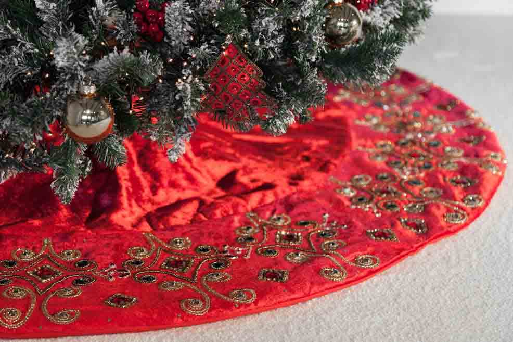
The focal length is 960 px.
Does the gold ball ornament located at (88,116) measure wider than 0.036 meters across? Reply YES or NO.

YES

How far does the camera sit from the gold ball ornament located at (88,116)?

1.44 meters

